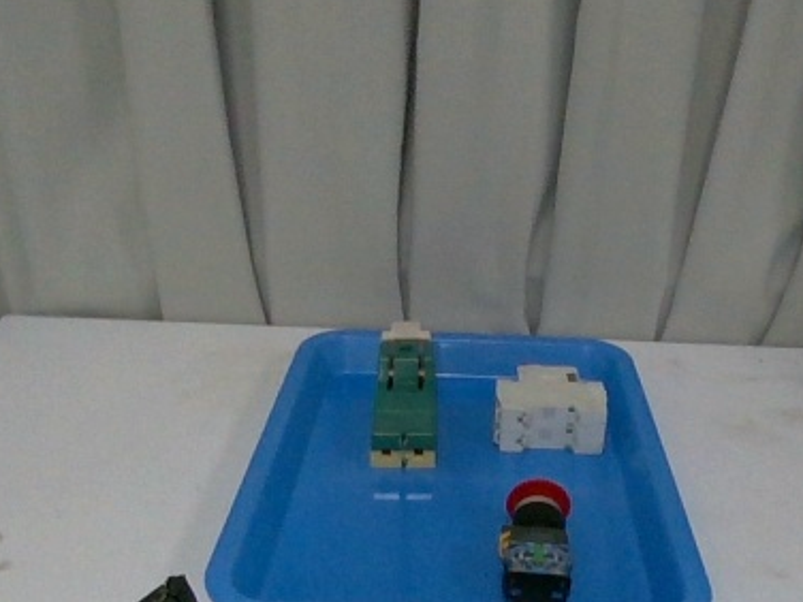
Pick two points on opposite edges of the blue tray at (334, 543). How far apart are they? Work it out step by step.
Physical span ≈ 26.1 cm
Opposite edges: (245, 478), (676, 492)
Span in pixels = √((676 − 245)² + (492 − 478)²) = 431 px
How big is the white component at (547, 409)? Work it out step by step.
Physical span ≈ 7.5 cm
Opposite edges: (497, 408), (605, 411)
Span in pixels = √((605 − 497)² + (411 − 408)²) = 108 px
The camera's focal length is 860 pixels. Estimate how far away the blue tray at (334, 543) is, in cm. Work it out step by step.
Depth = focal length × physical span / span in pixels = 860 × 26.1 / 431 = 52.1 cm
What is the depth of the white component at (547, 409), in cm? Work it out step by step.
Depth = focal length × physical span / span in pixels = 860 × 7.5 / 108 = 59.7 cm
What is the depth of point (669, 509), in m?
0.505
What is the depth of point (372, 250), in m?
0.707
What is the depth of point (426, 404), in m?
0.596
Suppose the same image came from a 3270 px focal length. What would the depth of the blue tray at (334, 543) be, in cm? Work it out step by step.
Depth = focal length × physical span / span in pixels = 3270 × 26.1 / 431 = 198.0 cm
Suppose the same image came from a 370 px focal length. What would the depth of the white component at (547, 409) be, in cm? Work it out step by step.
Depth = focal length × physical span / span in pixels = 370 × 7.5 / 108 = 25.7 cm
